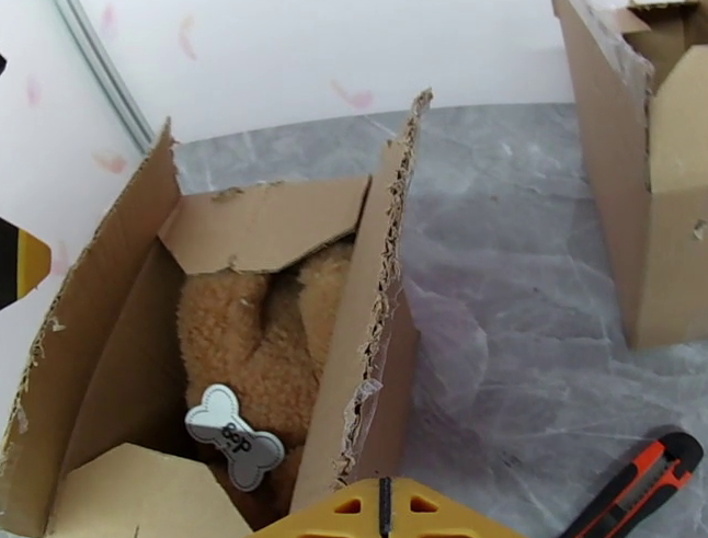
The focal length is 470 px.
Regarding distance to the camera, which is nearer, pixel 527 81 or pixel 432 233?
pixel 432 233

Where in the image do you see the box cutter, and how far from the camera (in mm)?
(623, 503), 214 mm

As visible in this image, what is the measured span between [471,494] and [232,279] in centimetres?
20.0

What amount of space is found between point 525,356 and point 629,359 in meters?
0.081

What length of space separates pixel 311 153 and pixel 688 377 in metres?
0.491

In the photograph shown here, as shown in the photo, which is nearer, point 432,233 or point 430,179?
point 432,233

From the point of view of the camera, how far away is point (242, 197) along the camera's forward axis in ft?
0.843

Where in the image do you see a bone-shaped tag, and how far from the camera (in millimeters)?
(236, 437), 213 millimeters

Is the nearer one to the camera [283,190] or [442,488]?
[283,190]

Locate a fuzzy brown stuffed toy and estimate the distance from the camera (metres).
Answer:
(260, 327), 0.228 metres

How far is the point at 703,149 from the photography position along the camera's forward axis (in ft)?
0.515

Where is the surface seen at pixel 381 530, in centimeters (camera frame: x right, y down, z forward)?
(0.4, 4.4, 6.8)

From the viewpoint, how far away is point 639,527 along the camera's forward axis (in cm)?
20.9

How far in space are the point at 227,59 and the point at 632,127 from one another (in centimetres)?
57.0

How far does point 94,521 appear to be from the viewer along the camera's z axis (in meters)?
0.165

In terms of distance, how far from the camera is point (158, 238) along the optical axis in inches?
10.12

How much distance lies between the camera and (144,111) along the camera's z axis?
70.9 cm

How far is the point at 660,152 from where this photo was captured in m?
0.164

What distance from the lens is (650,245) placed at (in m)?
0.204

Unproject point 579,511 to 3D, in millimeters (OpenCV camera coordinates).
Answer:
(139, 154, 234)
